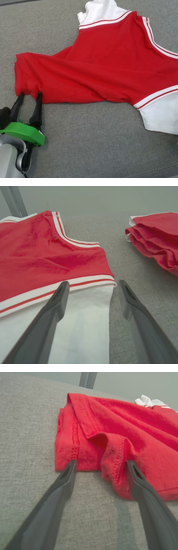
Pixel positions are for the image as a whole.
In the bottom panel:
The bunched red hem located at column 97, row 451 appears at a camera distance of 4.4in.
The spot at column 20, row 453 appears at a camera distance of 4.2in.
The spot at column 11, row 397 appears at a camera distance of 6.0in.
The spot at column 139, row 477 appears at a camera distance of 3.3in.
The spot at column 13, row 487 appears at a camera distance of 3.5in.
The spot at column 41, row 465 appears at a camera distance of 4.1in.
